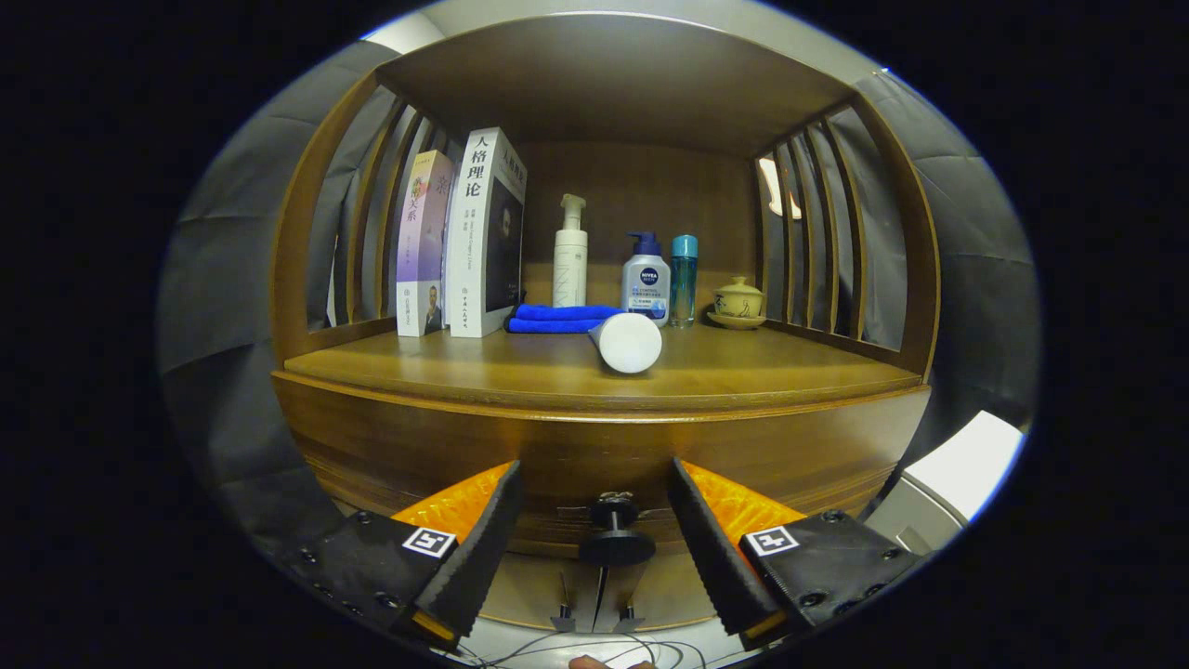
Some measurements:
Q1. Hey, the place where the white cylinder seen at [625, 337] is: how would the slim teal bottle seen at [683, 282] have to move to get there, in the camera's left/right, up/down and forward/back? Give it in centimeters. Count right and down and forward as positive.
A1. (-9.2, 9.0, -20.5)

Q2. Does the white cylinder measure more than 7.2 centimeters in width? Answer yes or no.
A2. No

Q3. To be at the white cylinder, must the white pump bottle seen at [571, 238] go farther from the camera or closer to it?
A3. closer

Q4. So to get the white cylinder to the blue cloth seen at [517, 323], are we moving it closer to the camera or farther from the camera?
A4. farther

